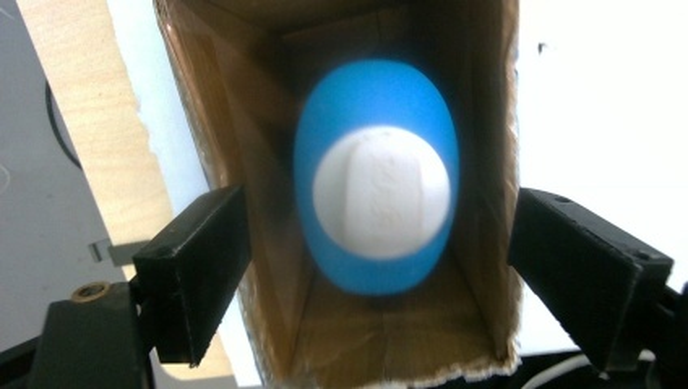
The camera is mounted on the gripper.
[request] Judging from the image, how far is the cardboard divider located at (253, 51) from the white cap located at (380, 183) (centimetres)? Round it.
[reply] 12
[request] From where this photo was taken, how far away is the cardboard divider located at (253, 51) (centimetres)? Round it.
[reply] 17
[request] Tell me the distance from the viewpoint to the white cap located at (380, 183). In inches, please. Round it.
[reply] 3
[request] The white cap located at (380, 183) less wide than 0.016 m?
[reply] No
